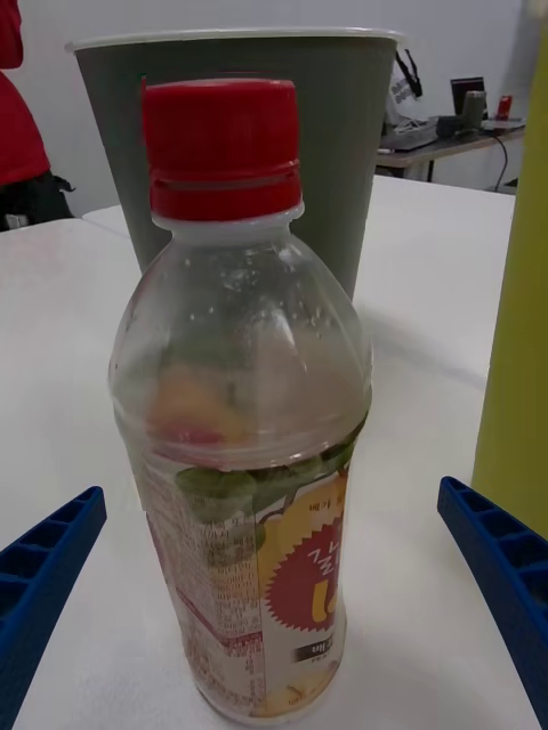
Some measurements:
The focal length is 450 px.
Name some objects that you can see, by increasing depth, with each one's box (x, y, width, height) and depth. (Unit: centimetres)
- plastic bottle: [110, 80, 261, 643], 9.3 cm
- yellow-green cylinder: [473, 29, 75, 509], 19.0 cm
- gray tumbler: [71, 29, 329, 268], 22.5 cm
- white bag: [386, 50, 42, 77], 242.6 cm
- red can: [495, 96, 18, 25], 255.1 cm

